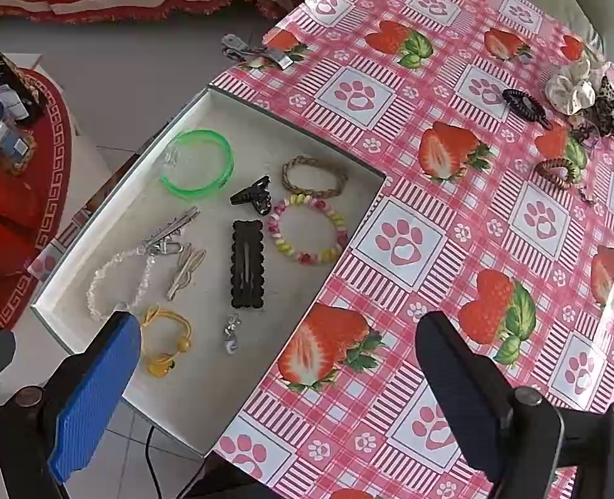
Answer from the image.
Q: what depth is the pink strawberry-and-paw cloth at pixel (x=444, y=237) at
(A) 36.6 centimeters
(B) 9.3 centimeters
(C) 18.4 centimeters
A: (A) 36.6 centimeters
Q: How far does the camera sit from the metal clip at pixel (x=252, y=49)?
(A) 93.1 centimeters
(B) 43.8 centimeters
A: (B) 43.8 centimeters
Q: the white tray at pixel (x=186, y=424) further than 70 centimeters from cam
(A) Yes
(B) No
A: (B) No
Q: Camera distance of the surface at (x=385, y=108)?
(A) 81.9 centimeters
(B) 41.1 centimeters
A: (B) 41.1 centimeters
Q: If I'm looking through this camera, how far away is the surface at (x=447, y=291)?
(A) 68.2 centimeters
(B) 35.0 centimeters
A: (B) 35.0 centimeters
Q: Need the farther of the surface at (x=17, y=326) and the surface at (x=422, y=449) from the camera.
(A) the surface at (x=17, y=326)
(B) the surface at (x=422, y=449)
A: (A) the surface at (x=17, y=326)
Q: Could you estimate how far the surface at (x=84, y=215) is from the camera?
(A) 92.6 centimeters
(B) 33.7 centimeters
(C) 55.9 centimeters
(D) 153.4 centimeters
A: (B) 33.7 centimeters
